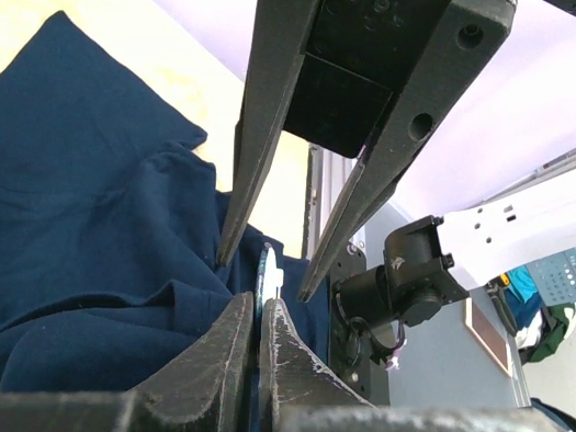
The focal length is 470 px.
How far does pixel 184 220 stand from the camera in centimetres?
41.3

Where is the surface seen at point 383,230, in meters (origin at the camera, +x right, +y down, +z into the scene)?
(0.146, 0.023, 0.729)

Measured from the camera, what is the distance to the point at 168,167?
41.4 centimetres

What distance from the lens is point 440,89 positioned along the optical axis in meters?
0.163

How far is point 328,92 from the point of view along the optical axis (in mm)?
189

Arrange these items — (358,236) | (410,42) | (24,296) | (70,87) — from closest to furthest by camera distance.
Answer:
(410,42) → (24,296) → (70,87) → (358,236)

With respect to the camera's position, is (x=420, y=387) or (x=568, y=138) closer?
(x=420, y=387)

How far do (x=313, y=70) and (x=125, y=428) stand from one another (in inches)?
6.57

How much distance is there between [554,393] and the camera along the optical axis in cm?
219.1

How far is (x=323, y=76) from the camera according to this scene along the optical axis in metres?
0.184

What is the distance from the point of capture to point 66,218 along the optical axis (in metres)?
0.338

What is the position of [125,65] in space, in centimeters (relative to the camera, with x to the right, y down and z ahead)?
(-15.9, -14.7, 46.3)

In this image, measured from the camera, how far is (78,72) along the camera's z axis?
40.6 cm

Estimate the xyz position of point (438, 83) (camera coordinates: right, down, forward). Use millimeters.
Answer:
(51, -45, 162)

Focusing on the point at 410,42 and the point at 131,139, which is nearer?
the point at 410,42

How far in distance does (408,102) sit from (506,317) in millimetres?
895

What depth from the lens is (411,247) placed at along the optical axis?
471 millimetres

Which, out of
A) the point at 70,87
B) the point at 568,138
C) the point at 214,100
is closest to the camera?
the point at 70,87

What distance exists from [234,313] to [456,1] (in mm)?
116

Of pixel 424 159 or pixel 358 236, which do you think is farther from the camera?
pixel 424 159

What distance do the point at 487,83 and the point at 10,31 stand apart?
0.568 m

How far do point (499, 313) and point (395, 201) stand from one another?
34.9cm

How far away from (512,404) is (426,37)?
81.8 cm
